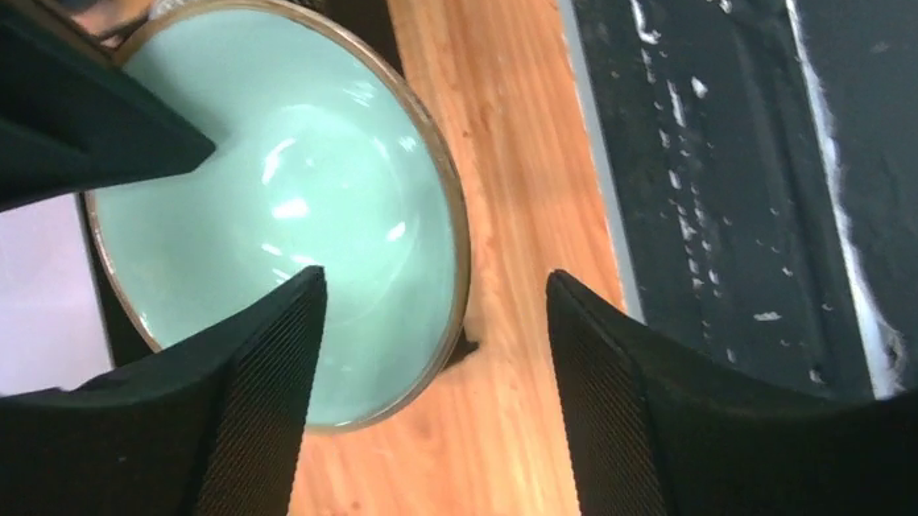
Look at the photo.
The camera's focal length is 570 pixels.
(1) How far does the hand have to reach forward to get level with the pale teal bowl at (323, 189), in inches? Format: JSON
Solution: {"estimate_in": 1.4}
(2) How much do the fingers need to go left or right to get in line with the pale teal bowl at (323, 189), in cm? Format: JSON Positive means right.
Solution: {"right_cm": -3.6}
